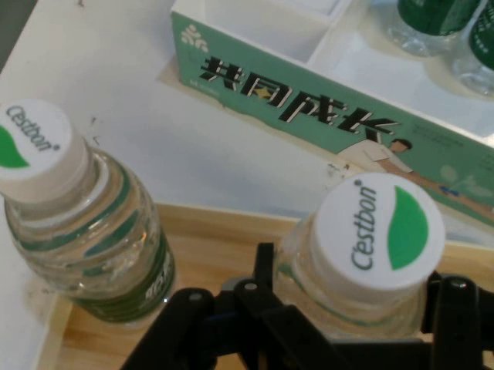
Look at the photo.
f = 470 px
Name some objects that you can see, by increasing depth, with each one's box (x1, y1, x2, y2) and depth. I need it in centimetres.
1. green cardboard box: [171, 0, 494, 227]; 31.8 cm
2. wooden tray: [38, 206, 494, 370]; 33.3 cm

